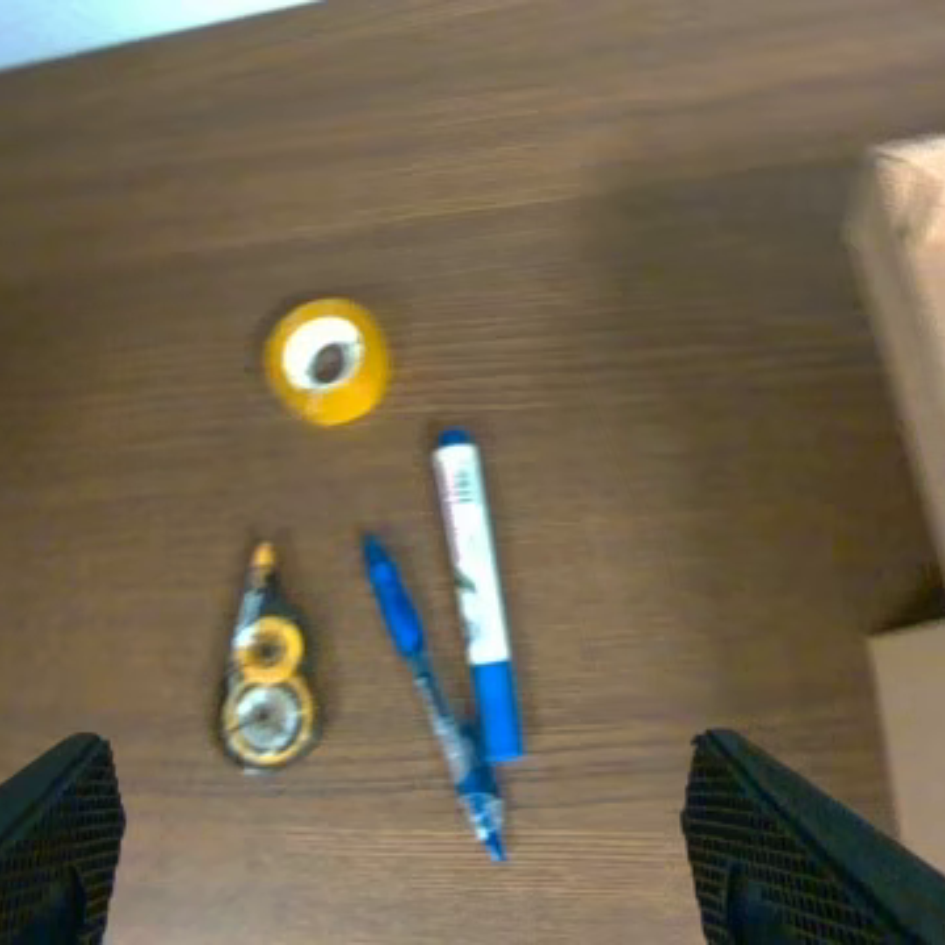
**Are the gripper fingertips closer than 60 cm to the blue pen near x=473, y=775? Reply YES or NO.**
YES.

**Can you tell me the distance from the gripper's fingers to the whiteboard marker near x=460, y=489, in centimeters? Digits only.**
27.2

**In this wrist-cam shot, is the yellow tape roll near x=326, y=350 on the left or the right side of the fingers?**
left

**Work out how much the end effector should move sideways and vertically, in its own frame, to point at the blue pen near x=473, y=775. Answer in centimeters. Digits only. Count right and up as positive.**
2.4, -18.6

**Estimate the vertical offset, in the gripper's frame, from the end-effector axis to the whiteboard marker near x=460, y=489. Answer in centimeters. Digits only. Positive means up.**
-9.4

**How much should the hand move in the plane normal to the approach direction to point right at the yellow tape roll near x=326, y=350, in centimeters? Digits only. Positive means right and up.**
-4.2, -5.5

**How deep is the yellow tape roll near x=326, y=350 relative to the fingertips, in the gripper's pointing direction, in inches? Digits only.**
12.8

